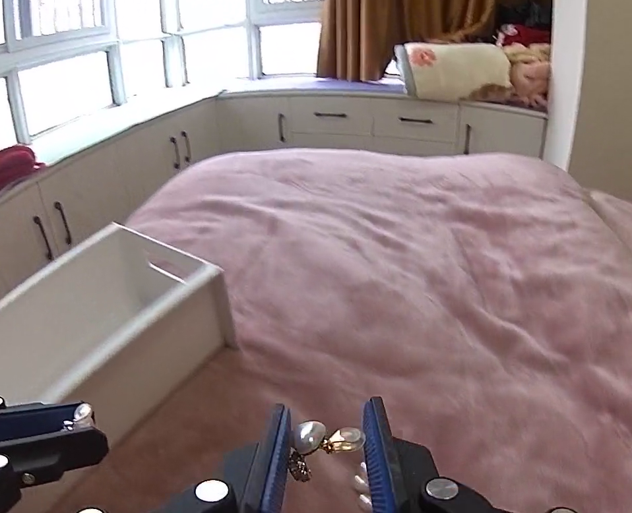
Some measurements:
Which of these two is further from the camera: the spot at pixel column 553, row 423, the spot at pixel column 613, row 308? Reply in plain English.
Answer: Of the spot at pixel column 553, row 423 and the spot at pixel column 613, row 308, the more remote from the camera is the spot at pixel column 613, row 308.
Check whether the distance from the camera to the spot at pixel column 387, row 114 exceeds 0.73 meters.
Answer: Yes.
The spot at pixel column 505, row 20 closer than the spot at pixel column 213, row 390?
Answer: No.
